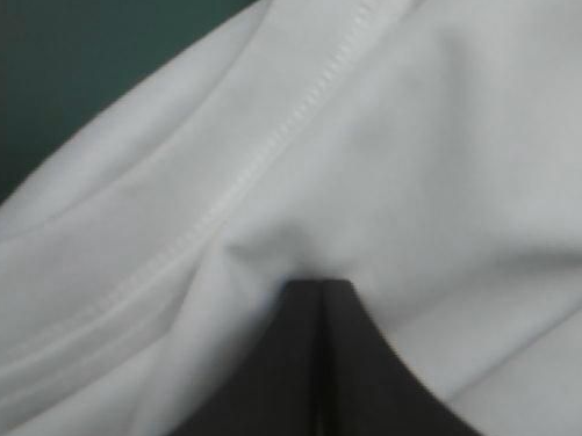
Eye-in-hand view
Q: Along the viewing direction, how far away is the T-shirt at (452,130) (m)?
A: Depth: 0.120 m.
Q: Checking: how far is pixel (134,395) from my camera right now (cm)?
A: It's about 11.1 cm away.
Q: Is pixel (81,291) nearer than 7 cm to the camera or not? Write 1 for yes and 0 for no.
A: 0
